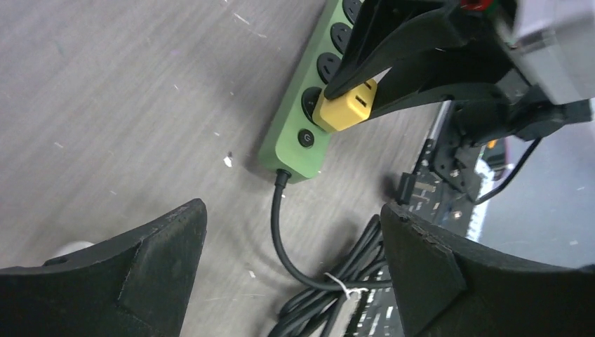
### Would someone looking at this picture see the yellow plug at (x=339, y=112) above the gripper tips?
Yes

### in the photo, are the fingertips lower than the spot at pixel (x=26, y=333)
No

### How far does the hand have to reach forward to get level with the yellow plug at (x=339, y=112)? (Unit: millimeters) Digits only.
101

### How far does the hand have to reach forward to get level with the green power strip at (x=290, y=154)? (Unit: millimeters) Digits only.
84

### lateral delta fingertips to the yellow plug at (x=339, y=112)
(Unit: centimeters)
3.5 to the right

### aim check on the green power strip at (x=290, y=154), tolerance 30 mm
No

